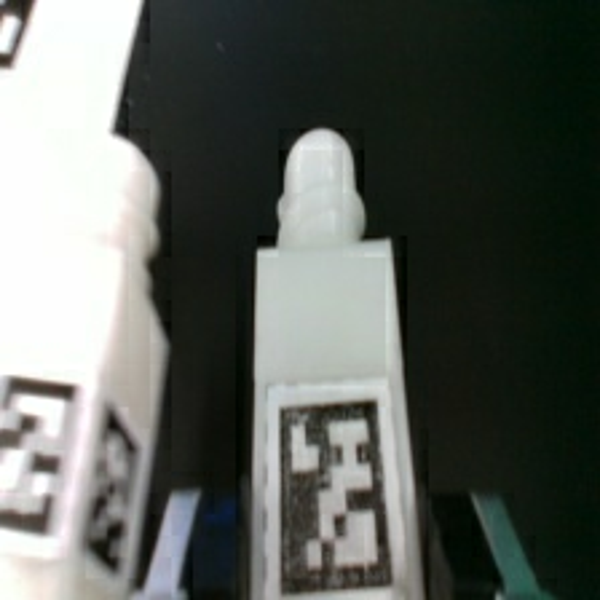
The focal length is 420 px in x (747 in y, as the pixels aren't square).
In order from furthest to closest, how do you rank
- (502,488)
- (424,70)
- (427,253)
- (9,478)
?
1. (424,70)
2. (427,253)
3. (502,488)
4. (9,478)

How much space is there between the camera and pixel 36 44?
167 millimetres

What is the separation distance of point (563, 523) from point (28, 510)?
128 mm

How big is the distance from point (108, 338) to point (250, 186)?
0.202 ft

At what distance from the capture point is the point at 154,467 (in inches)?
4.70

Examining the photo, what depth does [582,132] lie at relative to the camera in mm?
149

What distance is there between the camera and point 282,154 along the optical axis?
0.150 meters

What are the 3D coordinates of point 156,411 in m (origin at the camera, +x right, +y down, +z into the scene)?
(-0.042, 0.019, 0.121)

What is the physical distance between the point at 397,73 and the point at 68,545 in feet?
0.438

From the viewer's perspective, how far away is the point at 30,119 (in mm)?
156

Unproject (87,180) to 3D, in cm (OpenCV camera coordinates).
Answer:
(-6.0, -1.8, 11.8)

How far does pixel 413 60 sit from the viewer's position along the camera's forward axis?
161mm

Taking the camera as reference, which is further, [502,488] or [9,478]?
[502,488]

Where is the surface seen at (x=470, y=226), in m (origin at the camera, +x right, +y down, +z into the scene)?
(0.054, -0.013, 0.139)

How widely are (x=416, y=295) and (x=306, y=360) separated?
6.1cm

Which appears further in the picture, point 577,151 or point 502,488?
point 577,151

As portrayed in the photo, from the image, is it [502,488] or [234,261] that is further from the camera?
[234,261]

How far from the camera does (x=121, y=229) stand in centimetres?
11.4

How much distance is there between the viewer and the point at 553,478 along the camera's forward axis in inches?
4.52

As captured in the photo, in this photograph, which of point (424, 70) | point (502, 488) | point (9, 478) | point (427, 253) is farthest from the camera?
point (424, 70)

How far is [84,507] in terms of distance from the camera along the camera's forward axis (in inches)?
3.51

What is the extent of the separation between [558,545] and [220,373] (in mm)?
95

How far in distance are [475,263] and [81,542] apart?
116 millimetres
